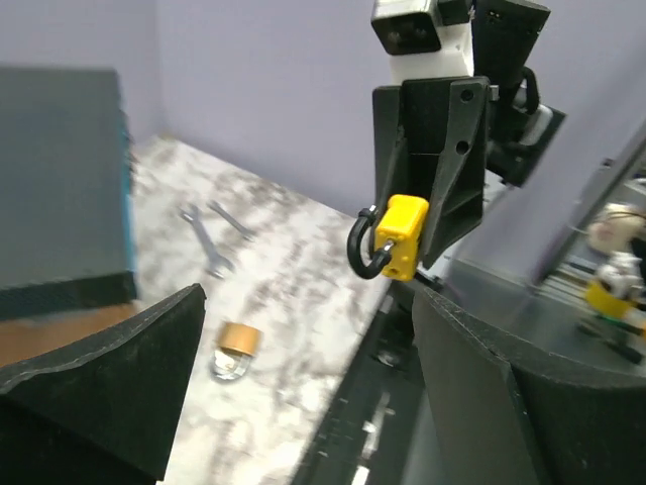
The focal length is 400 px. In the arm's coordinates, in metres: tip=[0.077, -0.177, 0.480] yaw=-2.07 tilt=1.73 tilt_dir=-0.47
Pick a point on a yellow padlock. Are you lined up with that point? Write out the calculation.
Yellow padlock: pixel (400, 226)
Going straight down, the gripper lands: below the image
Error right in the image ≈ 0.058 m
Error up in the image ≈ 0.090 m
Image right, in the arm's axes = (cos(yaw), sin(yaw)) = (cos(-2.07), sin(-2.07)) = (-0.479, -0.878)
Image up, in the arm's axes = (-sin(yaw), cos(yaw)) = (0.878, -0.479)
Move = error right × image right + error up × image up = 0.058 × (-0.479, -0.878) + 0.090 × (0.878, -0.479) = (0.051, -0.094) m
Target = tip + move = (0.077, -0.177) + (0.051, -0.094) = (0.128, -0.271) m
Length of the move = √(0.051² + (-0.094)²) = 0.107 m
Lined up (within 0.02 m)? 0.107 ≥ 0.02, so no
